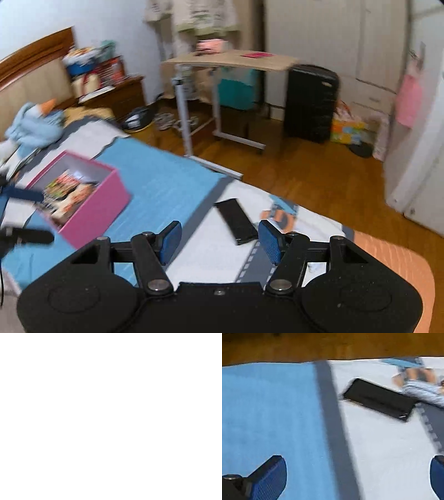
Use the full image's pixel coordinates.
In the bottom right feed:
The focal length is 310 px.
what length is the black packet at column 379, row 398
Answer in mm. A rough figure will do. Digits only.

117

